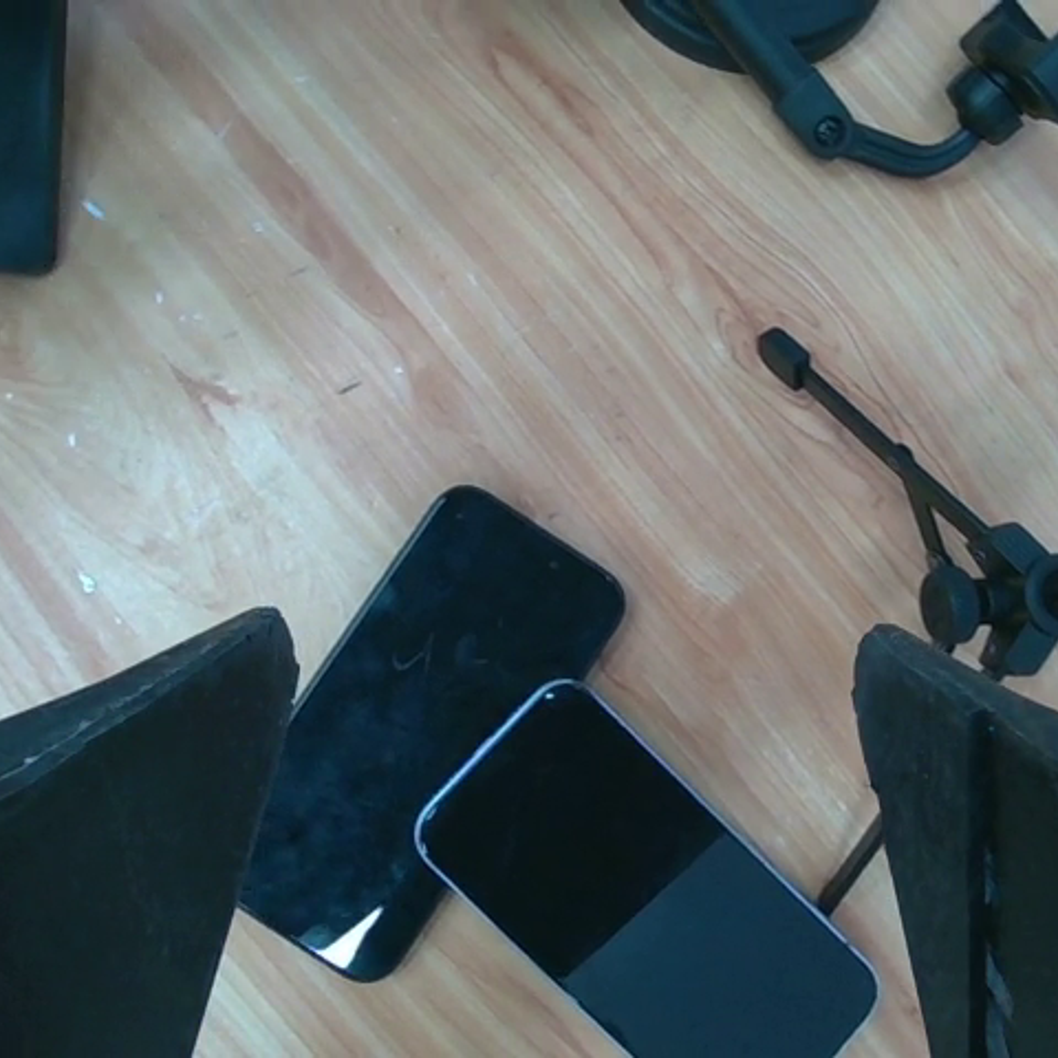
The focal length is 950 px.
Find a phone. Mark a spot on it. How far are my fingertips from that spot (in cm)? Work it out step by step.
Where the fingertips would meet: at (569, 638), depth ≈ 14.9 cm
Phone: at (490, 616), depth ≈ 30.0 cm
Forward = object depth - fingertip depth = 30.0 - 14.9 = 15.1 cm
Right of the fingertips ≈ -3.1 cm
Down from the fingertips ≈ 1.1 cm
Straight-line distance = √(forward² + right² + down²) = √(15.1² + (-3.1)² + 1.1²) = 15.5 cm
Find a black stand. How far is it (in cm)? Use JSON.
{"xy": [1034, 76], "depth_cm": 29.2}
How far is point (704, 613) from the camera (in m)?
0.319
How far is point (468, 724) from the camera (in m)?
0.295
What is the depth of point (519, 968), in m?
0.296
